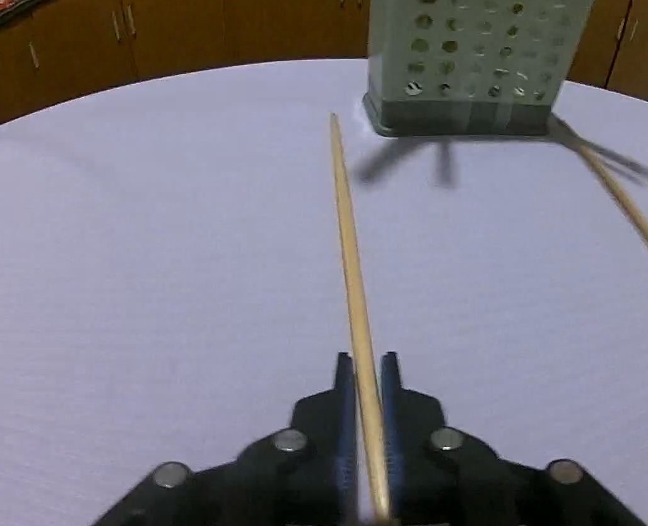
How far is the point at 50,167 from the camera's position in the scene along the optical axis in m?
0.239

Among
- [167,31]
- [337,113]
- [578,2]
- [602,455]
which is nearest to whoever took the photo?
[602,455]

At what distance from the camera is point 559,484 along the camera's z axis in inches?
2.27

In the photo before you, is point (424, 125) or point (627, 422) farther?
point (424, 125)

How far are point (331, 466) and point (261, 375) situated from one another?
2.58 inches

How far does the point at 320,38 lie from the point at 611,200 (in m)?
1.248

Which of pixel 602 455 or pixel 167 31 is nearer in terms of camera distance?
pixel 602 455

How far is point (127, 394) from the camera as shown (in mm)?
130

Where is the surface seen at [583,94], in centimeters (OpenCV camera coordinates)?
(26.1, -17.7, 30.4)

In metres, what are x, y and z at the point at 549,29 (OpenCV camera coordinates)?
(0.133, -0.145, 0.175)

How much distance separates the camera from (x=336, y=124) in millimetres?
241

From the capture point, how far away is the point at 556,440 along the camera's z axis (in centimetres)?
11.0

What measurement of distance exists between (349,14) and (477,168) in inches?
47.33

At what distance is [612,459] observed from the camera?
10.0cm

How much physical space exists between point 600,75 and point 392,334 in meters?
1.869

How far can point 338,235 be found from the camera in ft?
0.585

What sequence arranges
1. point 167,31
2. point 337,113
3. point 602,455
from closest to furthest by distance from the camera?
point 602,455, point 337,113, point 167,31

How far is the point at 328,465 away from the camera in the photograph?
7.5cm

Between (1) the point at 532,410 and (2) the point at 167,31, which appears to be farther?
(2) the point at 167,31

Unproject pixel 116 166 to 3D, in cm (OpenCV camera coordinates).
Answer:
(-14.0, -6.4, 22.7)

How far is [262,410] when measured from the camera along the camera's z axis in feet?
0.414

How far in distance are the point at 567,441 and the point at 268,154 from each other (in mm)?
210

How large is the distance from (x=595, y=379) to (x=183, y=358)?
0.165 meters
